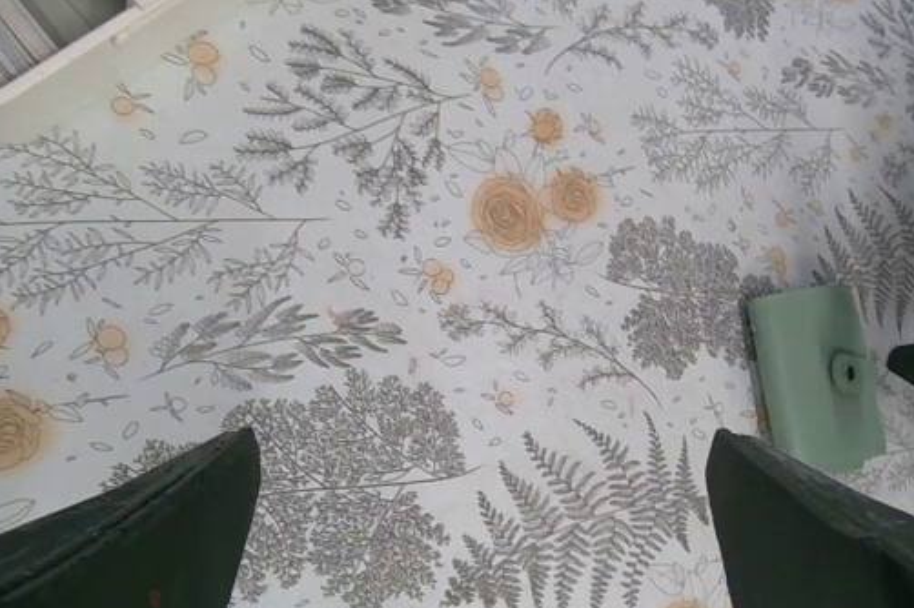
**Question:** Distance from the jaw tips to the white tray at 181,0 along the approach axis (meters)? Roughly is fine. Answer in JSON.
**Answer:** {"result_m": 0.21}

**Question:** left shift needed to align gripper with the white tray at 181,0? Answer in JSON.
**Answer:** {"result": true}

